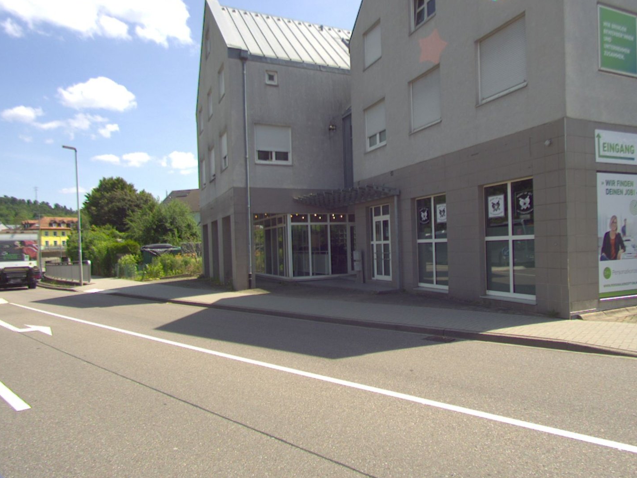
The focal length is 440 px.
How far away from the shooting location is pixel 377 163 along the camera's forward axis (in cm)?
1443

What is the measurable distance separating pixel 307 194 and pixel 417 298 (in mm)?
6906

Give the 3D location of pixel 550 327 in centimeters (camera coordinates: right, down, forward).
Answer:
(395, 147, 739)

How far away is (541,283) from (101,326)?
9646 mm

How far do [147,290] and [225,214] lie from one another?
5951 mm

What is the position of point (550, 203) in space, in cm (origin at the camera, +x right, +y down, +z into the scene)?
(447, -66, 843)

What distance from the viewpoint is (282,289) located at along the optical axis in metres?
16.4

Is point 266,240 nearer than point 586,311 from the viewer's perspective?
No

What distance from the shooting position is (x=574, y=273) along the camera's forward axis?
8.10m

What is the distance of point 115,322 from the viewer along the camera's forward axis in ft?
36.2

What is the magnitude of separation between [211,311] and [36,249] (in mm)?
22527

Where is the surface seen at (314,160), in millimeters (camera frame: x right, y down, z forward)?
(-130, -3009, 17536)

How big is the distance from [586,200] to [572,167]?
682 millimetres

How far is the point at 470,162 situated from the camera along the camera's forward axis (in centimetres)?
1046

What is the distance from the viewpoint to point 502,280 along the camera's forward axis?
9.98 meters

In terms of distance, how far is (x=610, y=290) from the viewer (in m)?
8.52

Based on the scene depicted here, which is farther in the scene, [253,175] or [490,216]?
[253,175]

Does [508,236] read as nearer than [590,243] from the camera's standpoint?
No

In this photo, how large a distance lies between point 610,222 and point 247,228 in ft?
37.2

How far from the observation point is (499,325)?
7860 millimetres

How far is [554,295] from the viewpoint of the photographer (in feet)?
27.6

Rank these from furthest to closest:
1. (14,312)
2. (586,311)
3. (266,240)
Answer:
(266,240), (14,312), (586,311)

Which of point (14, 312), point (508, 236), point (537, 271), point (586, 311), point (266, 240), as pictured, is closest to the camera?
point (586, 311)
